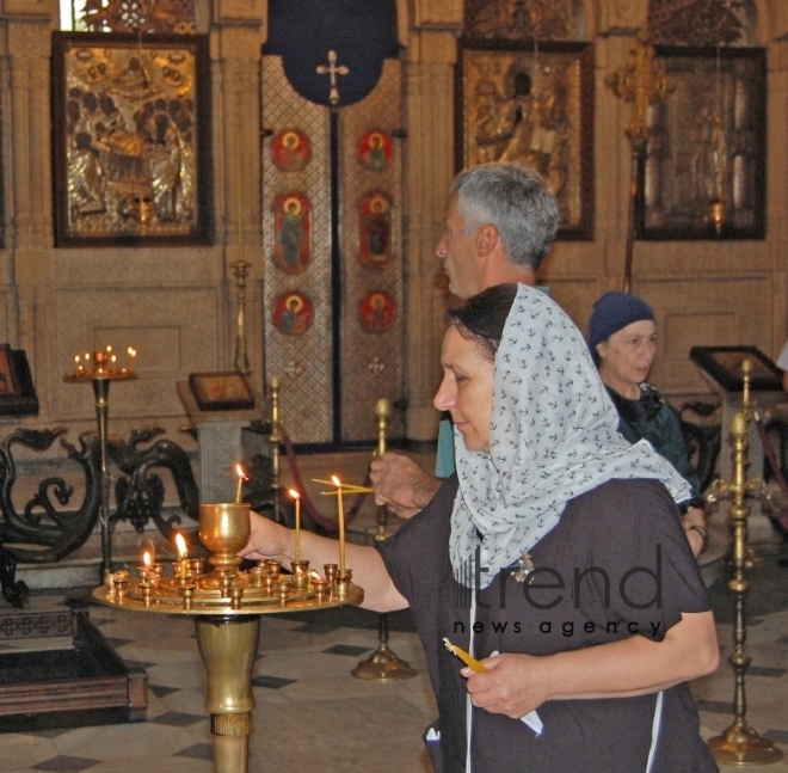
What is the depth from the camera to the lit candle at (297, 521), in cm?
481.3
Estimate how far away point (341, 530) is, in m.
4.793
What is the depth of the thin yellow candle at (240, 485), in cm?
481.3
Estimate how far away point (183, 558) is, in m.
4.684
